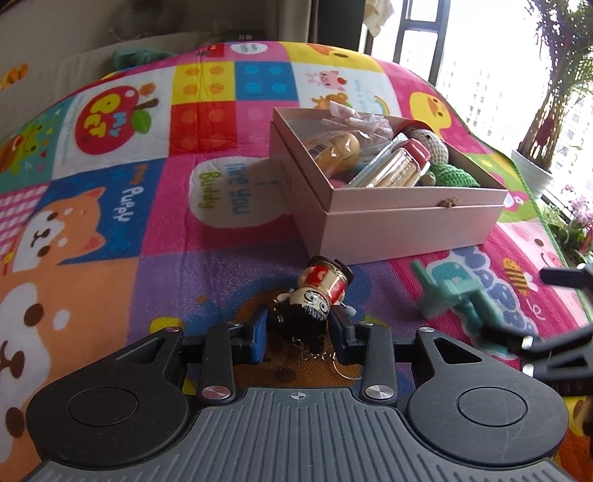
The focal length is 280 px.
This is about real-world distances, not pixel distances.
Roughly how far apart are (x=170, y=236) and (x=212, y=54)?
36.8 centimetres

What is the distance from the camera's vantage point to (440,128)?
1.540 ft

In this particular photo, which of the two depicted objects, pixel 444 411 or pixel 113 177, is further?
pixel 113 177

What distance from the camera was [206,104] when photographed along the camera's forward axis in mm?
354

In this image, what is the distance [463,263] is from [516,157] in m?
1.502

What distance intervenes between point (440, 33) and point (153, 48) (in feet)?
8.080

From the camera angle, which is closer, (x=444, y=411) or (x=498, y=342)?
(x=444, y=411)

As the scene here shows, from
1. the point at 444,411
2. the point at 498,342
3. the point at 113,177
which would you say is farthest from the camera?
the point at 113,177

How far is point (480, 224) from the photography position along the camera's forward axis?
22.2cm

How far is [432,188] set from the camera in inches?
7.08

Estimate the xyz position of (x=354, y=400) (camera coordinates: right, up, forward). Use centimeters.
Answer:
(1.4, -3.8, 5.9)

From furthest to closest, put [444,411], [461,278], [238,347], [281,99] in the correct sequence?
[281,99], [461,278], [238,347], [444,411]

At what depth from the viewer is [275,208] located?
0.254 m

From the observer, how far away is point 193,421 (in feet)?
0.171

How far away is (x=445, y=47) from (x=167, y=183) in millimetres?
2807

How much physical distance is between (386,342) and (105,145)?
41.4 cm

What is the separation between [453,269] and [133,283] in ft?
0.846

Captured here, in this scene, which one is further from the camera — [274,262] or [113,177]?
[113,177]

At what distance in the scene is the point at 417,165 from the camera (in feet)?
0.700

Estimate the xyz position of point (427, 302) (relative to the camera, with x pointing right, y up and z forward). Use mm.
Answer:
(88, -39, 170)

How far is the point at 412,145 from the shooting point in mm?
223

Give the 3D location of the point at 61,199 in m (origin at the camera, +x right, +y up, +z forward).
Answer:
(-0.288, 0.056, 0.243)

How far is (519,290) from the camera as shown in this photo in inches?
7.91
